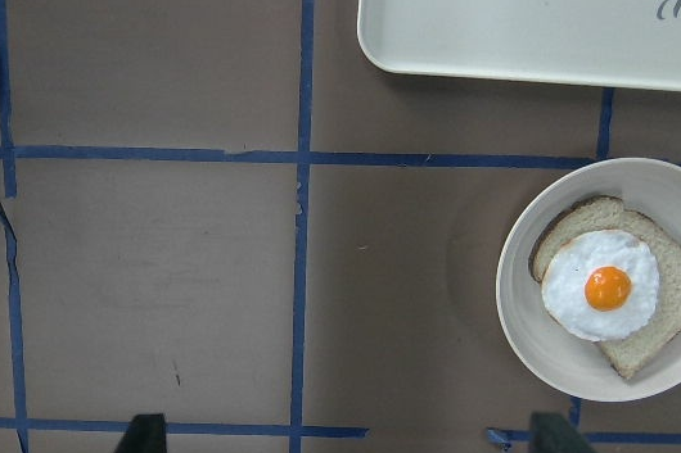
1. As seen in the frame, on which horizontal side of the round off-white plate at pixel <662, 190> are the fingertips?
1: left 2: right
1
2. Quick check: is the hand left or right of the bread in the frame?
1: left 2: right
1
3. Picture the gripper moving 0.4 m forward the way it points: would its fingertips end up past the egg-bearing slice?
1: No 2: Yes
2
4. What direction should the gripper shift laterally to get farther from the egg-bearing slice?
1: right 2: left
2
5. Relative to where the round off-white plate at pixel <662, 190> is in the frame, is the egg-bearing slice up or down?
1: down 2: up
1
